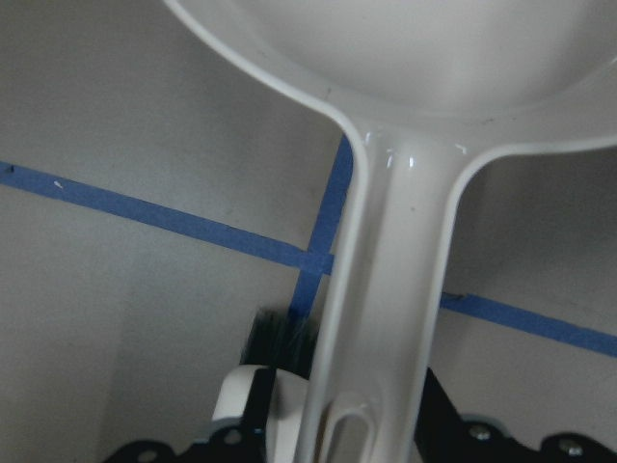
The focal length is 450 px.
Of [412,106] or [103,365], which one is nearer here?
[412,106]

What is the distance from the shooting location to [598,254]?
0.651ft

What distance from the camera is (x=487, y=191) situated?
0.19m

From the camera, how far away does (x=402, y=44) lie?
7.06 inches

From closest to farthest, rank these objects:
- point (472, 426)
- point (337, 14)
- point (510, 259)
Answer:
point (472, 426) < point (337, 14) < point (510, 259)

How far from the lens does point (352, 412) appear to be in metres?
0.13

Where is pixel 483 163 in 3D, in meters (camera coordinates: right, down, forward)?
(0.048, -0.019, 0.125)

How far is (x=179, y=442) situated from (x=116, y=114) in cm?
15.7

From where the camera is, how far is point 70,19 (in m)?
0.18

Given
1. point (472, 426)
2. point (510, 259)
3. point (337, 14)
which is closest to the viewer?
point (472, 426)

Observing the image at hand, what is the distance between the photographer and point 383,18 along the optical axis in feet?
0.58

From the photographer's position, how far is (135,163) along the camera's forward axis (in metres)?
0.19

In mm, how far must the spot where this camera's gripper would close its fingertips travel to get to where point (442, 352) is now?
69

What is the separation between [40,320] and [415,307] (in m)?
0.18

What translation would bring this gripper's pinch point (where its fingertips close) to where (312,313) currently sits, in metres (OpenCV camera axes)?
(-0.011, -0.021, 0.045)

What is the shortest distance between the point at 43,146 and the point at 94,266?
2.23 inches

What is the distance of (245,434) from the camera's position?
11.2 centimetres

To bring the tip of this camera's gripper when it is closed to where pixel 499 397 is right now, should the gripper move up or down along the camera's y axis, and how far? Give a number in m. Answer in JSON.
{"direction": "down", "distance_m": 0.021}

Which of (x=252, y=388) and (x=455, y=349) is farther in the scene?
(x=455, y=349)

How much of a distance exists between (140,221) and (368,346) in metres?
0.12

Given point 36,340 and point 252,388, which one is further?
point 36,340

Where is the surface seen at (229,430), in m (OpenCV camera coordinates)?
(-0.020, 0.050, 0.112)

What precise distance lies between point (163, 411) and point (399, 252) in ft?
0.50

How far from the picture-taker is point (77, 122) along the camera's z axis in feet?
0.63

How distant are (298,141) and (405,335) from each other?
9.9cm

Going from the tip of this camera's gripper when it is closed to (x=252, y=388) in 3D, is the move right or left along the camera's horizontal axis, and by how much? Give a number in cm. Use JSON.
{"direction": "left", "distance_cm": 3.0}

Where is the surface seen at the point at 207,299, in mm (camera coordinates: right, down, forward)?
(-47, 30, 205)
